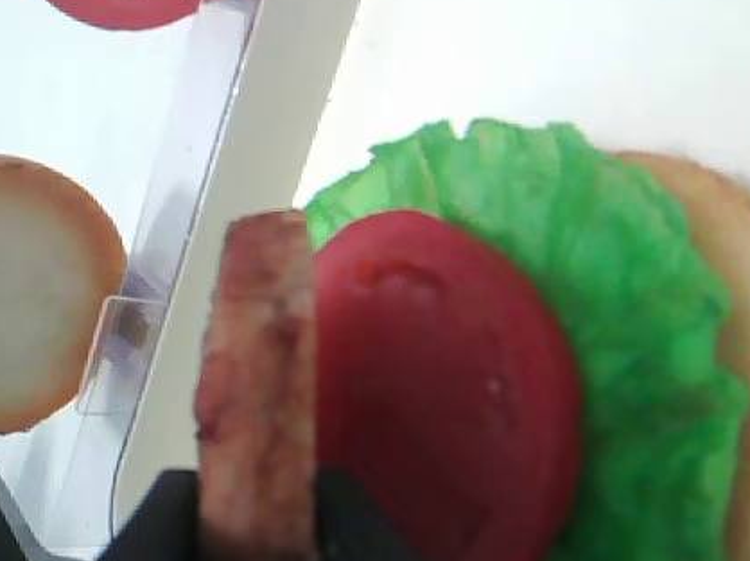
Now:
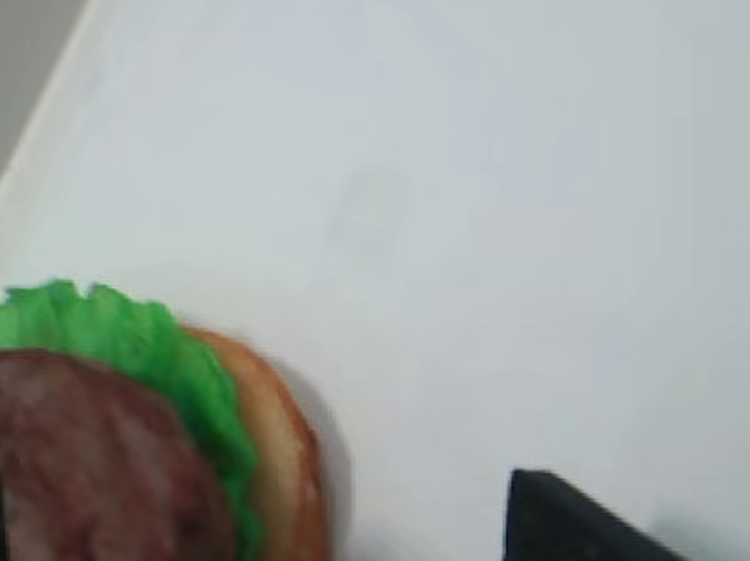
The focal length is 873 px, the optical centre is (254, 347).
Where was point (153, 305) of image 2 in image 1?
[556, 128]
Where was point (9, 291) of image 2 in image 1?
[374, 149]
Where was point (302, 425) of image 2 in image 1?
out of view
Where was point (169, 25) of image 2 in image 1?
out of view
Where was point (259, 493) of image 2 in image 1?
[738, 346]
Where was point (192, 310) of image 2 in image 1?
[601, 133]
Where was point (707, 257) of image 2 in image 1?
out of view
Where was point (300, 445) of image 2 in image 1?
out of view
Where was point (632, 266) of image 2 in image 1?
out of view
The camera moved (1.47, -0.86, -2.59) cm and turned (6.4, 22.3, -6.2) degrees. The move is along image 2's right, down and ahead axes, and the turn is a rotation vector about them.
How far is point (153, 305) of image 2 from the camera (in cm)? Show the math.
Match in image 1: (556, 128)
Lens distortion: small
Corrected for the turn = (556, 128) rotated by (-6.4, -22.3, 6.2) degrees = (218, 253)
Disparity in x = 218 - 153 = 65 px
Pixels from centre = 218 - 254 = -36 px
Depth = (focal length · move right - pixels from centre · move ahead) / disparity = (873 · 1.47 - (-36) · (-2.59)) / 65 = (1283.31 - 93.24) / 65 = 1190.07 / 65 = 18.3 cm
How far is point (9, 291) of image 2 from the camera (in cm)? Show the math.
Match in image 1: (374, 149)
Lens distortion: small
Corrected for the turn = (374, 149) rotated by (-6.4, -22.3, 6.2) degrees = (46, 243)
Disparity in y = 243 - 291 = -48 px
Pixels from centre = 243 - 347 = -104 px
Depth = (focal length · move down - pixels from centre · move ahead) / disparity = (873 · (-0.86) - (-104) · (-2.59)) / (-48) = (-750.78 - 269.36) / (-48) = -1020.14 / (-48) = 21.3 cm
